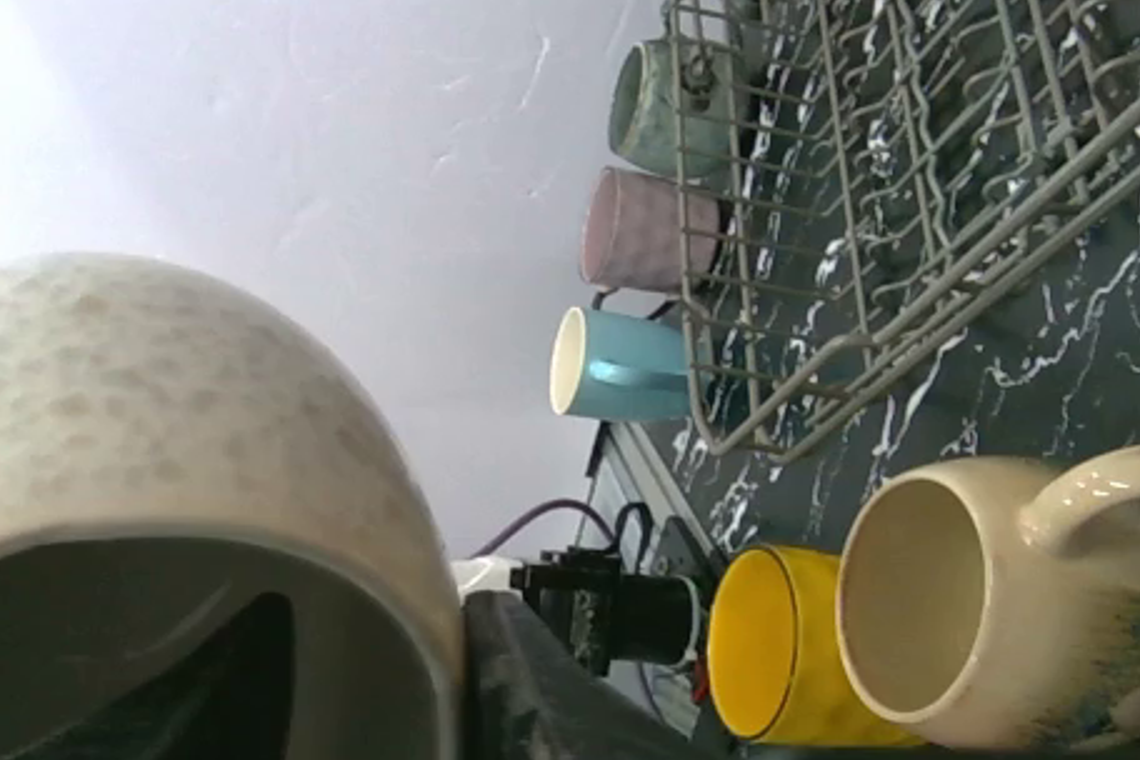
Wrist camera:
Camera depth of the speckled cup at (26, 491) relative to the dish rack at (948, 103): closer.
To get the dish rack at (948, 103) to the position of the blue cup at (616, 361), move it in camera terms 123 mm left, 97 mm down and 216 mm forward.
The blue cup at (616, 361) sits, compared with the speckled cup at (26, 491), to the right in the photo.
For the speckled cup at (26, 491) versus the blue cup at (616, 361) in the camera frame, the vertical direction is down.
